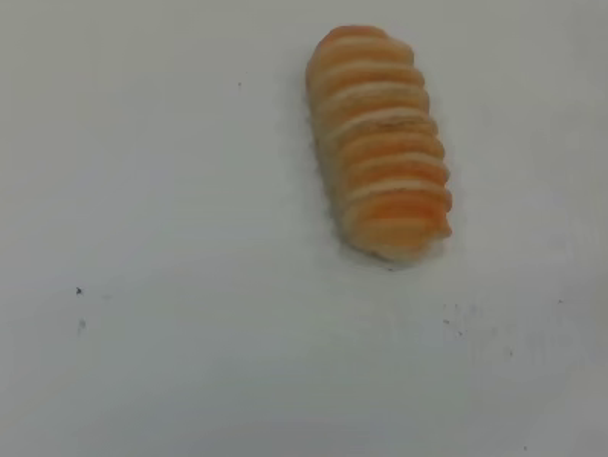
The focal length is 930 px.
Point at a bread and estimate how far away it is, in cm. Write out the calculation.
Pixel: (382, 153)
Edges: (320, 157), (436, 128)
Apparent size = √((436 − 320)² + (157 − 128)²) = 120 px
Physical size ≈ 6.2 cm
Distance from the camera = focal length × physical size / apparent size = 930 × 6.2 / 120 = 48.0 cm
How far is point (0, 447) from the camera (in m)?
0.465
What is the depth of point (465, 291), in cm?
48.9
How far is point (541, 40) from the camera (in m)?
0.560
